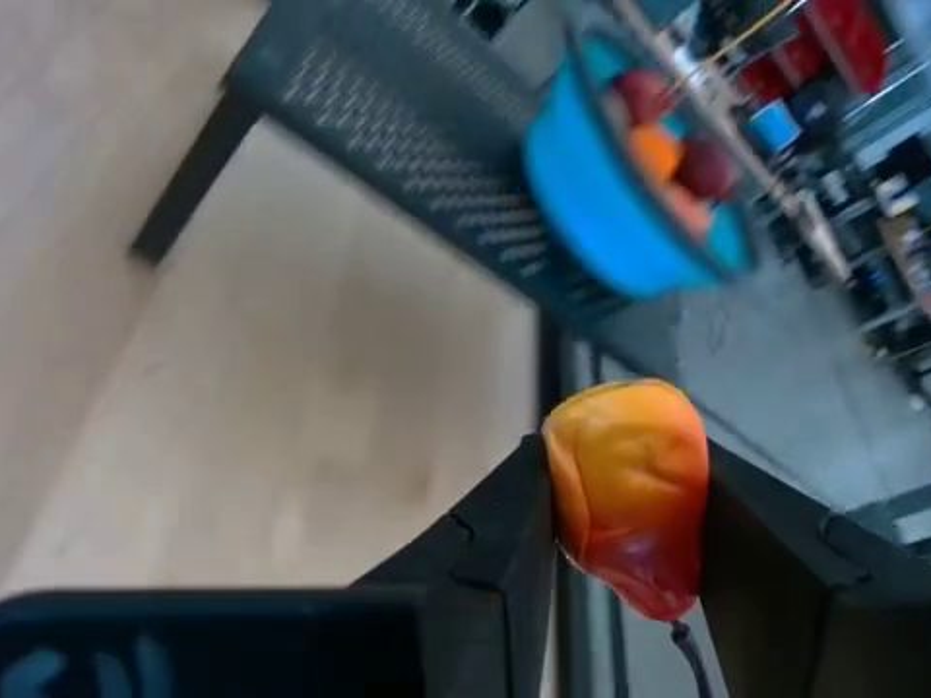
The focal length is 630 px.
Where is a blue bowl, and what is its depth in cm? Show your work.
Location: (621, 233)
Edge pixels: (555, 77), (696, 286)
Apparent size = √((696 − 555)² + (286 − 77)²) = 252 px
Physical size ≈ 14.8 cm
Distance from the camera = focal length × physical size / apparent size = 630 × 14.8 / 252 = 37.0 cm
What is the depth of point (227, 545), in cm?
29.5
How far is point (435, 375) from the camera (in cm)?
45.3
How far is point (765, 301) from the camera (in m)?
4.580
